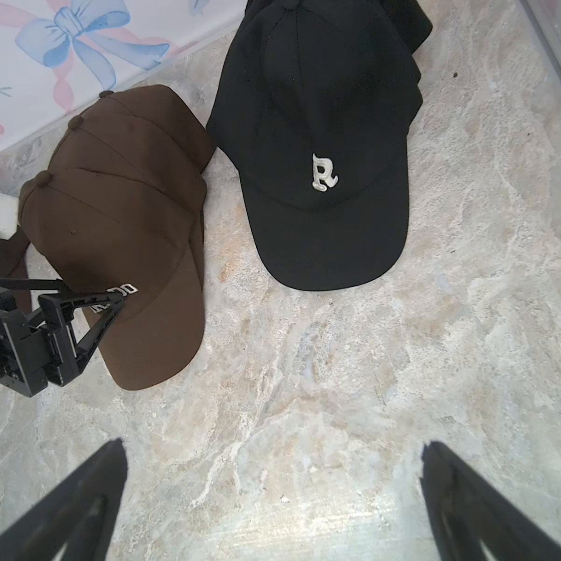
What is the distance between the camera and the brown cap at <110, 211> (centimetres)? 28.7 centimetres
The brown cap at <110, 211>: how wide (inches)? 6.6 inches
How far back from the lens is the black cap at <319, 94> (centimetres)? 24.5 centimetres
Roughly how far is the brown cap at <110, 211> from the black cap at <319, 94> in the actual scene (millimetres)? 204 millimetres
